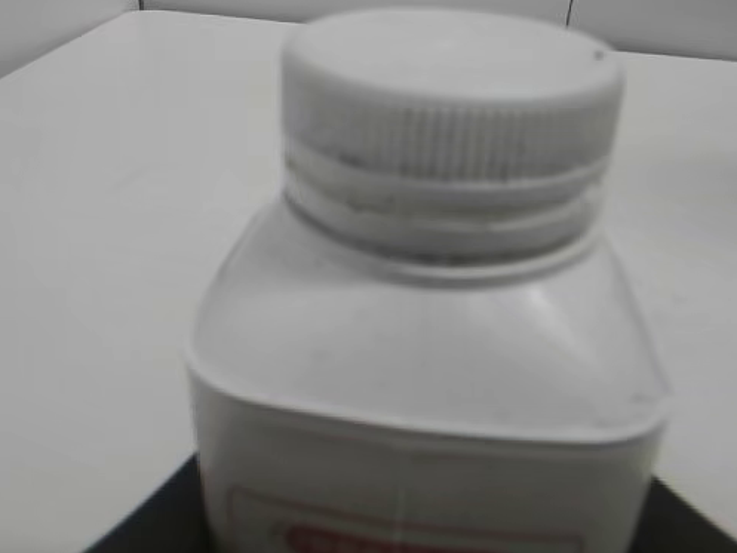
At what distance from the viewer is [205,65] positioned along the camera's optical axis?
1.879ft

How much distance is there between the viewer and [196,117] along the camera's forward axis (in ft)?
1.61

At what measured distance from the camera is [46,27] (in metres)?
0.60

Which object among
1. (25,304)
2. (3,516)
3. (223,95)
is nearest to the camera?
(3,516)

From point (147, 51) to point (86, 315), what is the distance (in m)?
0.35

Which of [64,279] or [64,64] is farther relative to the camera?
[64,64]

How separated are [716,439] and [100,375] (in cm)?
22.9

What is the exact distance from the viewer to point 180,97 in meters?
0.52

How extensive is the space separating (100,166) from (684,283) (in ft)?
1.05

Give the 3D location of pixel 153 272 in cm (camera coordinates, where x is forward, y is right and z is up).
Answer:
(34.1, -9.9, 0.2)

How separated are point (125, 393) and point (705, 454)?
0.21 m

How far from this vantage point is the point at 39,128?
457mm

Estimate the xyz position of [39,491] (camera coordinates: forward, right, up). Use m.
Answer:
(0.236, -0.103, -0.067)

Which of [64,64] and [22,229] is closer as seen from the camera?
[22,229]

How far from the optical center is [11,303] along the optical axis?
0.31m

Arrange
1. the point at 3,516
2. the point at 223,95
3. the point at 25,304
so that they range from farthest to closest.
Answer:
1. the point at 223,95
2. the point at 25,304
3. the point at 3,516

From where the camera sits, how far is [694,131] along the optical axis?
500 millimetres

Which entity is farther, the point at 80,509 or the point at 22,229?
the point at 22,229

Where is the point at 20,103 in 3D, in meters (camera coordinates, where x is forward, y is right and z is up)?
(0.486, -0.228, 0.114)

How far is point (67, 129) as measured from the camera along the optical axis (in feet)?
1.50

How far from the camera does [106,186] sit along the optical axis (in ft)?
1.33

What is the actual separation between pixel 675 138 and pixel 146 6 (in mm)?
508

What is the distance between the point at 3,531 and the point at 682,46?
626 millimetres
